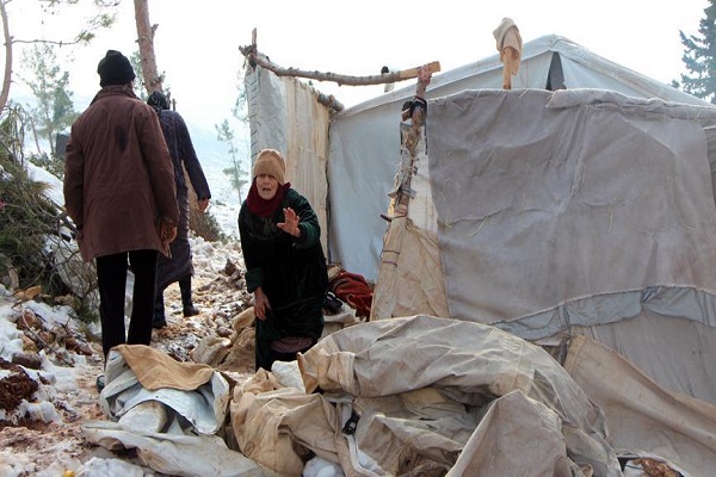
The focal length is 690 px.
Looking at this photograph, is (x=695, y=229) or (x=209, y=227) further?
(x=209, y=227)

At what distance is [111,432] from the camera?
231cm

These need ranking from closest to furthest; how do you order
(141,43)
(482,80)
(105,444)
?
(105,444)
(482,80)
(141,43)

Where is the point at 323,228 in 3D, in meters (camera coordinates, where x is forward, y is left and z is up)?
(6.11, 0.30, 0.09)

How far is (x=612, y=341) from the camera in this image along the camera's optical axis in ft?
10.5

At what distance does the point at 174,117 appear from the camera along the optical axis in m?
4.60

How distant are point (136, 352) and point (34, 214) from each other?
2.24 m

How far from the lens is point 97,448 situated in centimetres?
235

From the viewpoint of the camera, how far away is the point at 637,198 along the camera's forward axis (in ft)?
10.6

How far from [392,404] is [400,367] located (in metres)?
0.15

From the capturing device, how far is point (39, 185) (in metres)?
4.80

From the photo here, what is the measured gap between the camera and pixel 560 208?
3277mm

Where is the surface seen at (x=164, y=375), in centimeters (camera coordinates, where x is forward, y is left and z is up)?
(264, 74, -52)

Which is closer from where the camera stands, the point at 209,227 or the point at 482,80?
the point at 482,80

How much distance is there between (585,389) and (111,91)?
103 inches

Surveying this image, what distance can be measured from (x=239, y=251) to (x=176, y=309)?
359cm

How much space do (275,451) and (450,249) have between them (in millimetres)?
1596

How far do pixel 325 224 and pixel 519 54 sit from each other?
8.77 ft

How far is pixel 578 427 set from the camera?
2186 mm

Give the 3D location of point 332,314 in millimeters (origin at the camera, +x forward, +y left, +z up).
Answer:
(4414, 164, -484)

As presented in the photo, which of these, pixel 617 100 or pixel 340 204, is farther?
pixel 340 204

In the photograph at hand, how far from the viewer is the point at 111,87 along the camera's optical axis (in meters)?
3.37

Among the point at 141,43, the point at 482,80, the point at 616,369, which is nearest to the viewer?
the point at 616,369
